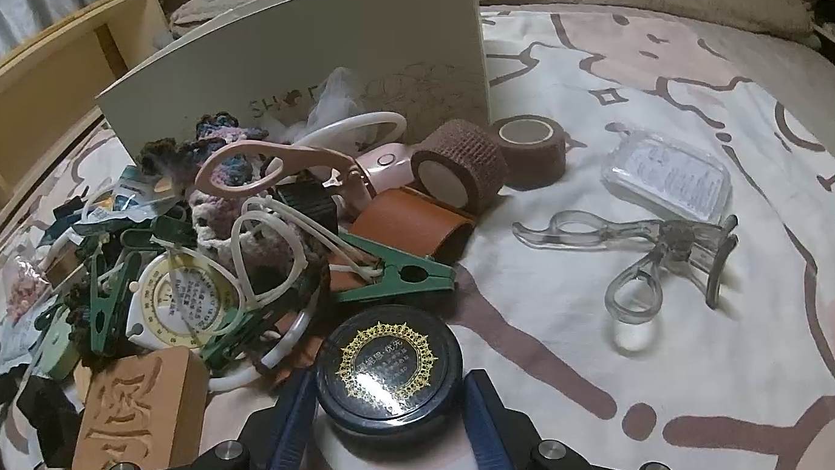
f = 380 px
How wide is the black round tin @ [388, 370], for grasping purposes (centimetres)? 4.4
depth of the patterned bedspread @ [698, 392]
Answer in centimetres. 9.3
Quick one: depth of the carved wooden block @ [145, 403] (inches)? 4.7
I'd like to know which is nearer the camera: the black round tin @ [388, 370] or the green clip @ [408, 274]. black round tin
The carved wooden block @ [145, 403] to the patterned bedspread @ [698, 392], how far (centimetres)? 20.6
